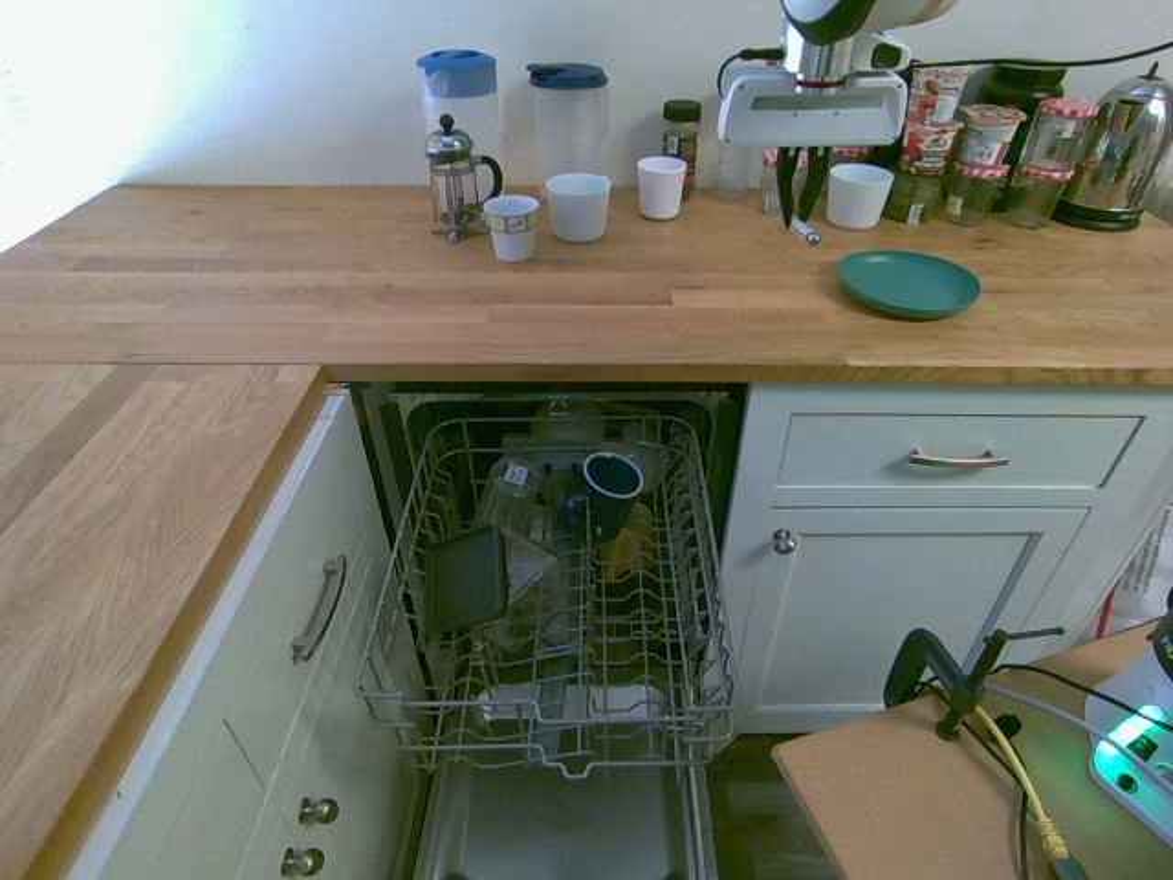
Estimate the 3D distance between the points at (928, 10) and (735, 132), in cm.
21.3
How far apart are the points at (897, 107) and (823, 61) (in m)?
0.109
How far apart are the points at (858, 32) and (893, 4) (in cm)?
3.2
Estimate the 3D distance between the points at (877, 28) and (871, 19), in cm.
2.6
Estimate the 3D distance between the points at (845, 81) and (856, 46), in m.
0.043
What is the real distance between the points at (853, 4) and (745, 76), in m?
0.187
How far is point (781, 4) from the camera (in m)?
0.626
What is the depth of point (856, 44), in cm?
72.0
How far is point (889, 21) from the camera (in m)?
0.627
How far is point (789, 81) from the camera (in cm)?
76.1
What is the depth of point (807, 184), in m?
0.838
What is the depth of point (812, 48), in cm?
72.2
